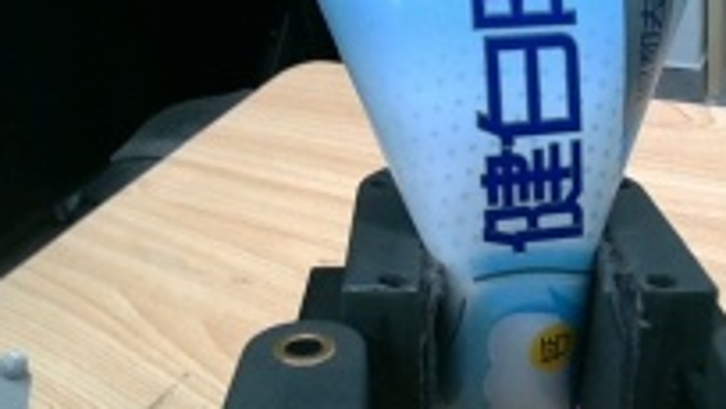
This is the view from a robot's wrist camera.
The depth of the blue toothpaste tube at pixel (510, 19) is 0.07 meters.
The depth of the point at (403, 119) is 0.08 meters.
The depth of the point at (172, 257) is 0.41 meters.
